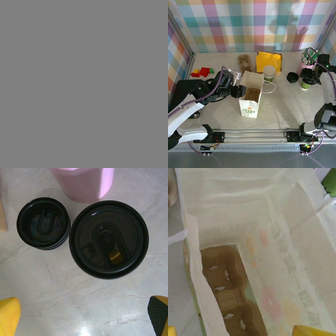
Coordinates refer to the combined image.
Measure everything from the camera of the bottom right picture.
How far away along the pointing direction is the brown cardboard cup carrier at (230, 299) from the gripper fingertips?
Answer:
Around 21.8 centimeters forward.
